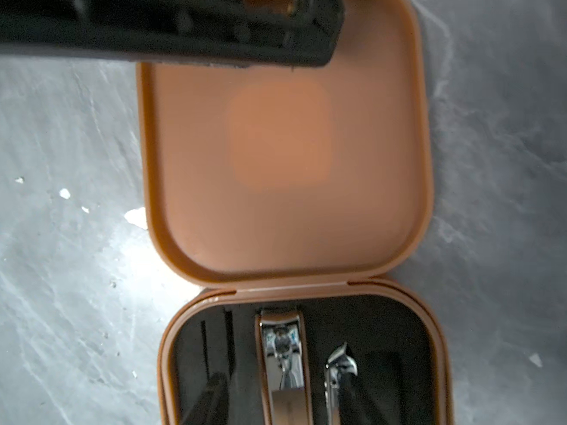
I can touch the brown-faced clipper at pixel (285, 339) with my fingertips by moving 0.005 m to the right, 0.005 m up and 0.016 m forward.
